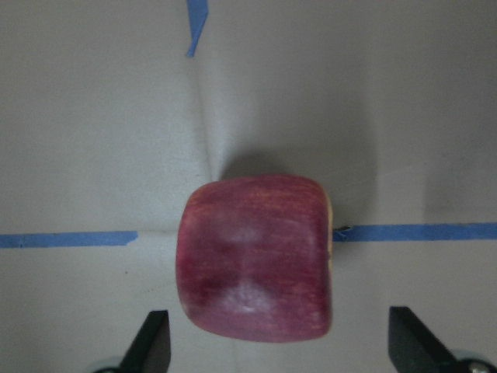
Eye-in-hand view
the red apple lateral offset from jaws - 0.4 in to the left
vertical aim offset for the red apple, gripper frame - 1.6 in up
